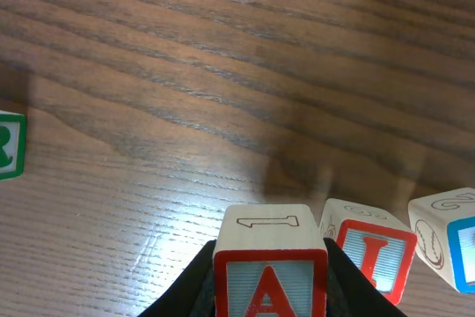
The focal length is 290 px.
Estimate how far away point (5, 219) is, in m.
0.138
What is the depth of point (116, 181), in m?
0.135
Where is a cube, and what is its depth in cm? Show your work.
Position in the image: (376, 239)
Endpoints: (333, 199), (407, 273)
Span in pixels = sqrt((407 - 333)^2 + (273 - 199)^2) = 105 px
Real span ≈ 4.0 cm
Depth = focal length * real span / span in pixels = 290 * 4.0 / 105 = 11.0 cm
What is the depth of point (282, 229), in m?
0.085
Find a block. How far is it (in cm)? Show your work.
Position in the image: (270, 255)
Endpoints: (214, 261), (326, 261)
Span in pixels = 326 - 214 = 112 px
Real span ≈ 3.0 cm
Depth = focal length * real span / span in pixels = 290 * 3.0 / 112 = 7.8 cm
